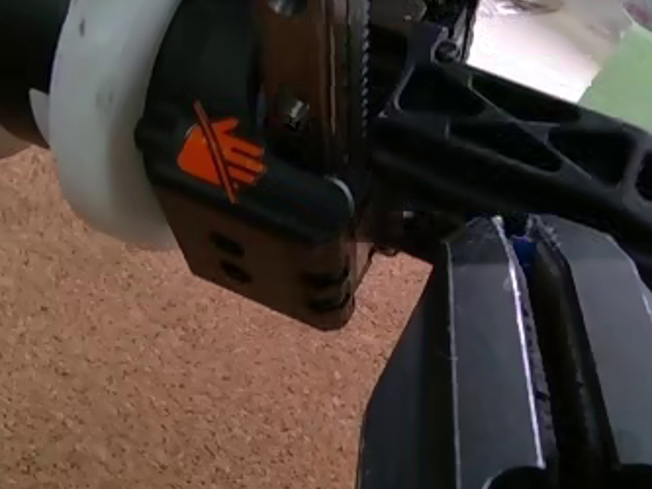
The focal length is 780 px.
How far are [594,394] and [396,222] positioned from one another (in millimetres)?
69

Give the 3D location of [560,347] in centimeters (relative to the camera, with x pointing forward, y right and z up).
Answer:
(6.9, 2.1, -0.9)

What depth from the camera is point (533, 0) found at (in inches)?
15.77

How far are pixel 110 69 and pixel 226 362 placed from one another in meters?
0.124

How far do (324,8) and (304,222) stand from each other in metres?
0.032

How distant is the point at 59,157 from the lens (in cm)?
12.1

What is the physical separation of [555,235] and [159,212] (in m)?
0.069

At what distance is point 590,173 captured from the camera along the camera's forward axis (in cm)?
11.7

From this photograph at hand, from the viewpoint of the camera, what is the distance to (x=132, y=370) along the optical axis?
0.218 meters

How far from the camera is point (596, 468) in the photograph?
2.31 inches

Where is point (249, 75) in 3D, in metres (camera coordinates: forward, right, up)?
(0.113, -0.011, 0.025)

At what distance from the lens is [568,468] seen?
0.061 meters

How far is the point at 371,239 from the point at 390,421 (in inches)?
2.67

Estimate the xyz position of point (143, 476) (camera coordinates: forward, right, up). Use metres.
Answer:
(0.198, -0.044, -0.057)

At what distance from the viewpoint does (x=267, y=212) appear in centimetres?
11.4

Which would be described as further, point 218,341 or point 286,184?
point 218,341

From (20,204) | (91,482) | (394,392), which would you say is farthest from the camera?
(20,204)

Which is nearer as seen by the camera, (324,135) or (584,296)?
(584,296)

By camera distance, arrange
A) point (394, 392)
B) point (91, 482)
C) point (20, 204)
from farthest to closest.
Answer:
point (20, 204) > point (91, 482) > point (394, 392)

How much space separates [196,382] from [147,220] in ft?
0.317

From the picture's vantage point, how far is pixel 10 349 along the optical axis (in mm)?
218

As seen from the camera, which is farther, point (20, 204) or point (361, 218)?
point (20, 204)

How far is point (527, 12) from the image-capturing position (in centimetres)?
39.9
